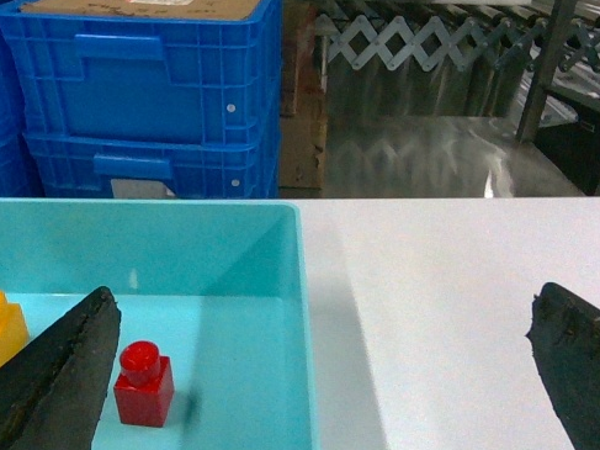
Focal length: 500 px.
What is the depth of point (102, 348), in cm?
9.0
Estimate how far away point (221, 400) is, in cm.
36.3
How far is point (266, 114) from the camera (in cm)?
73.2
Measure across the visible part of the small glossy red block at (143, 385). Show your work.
Actual size ≈ 5.9 cm
Edge pixels: (140, 424), (148, 342)
Size in the image = √((148 − 140)² + (424 − 342)²) = 82 px
